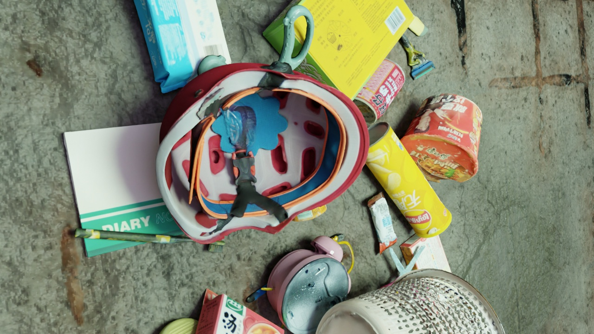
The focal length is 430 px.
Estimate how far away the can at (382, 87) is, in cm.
69.6
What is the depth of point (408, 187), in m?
0.691
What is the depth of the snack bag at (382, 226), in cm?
73.0
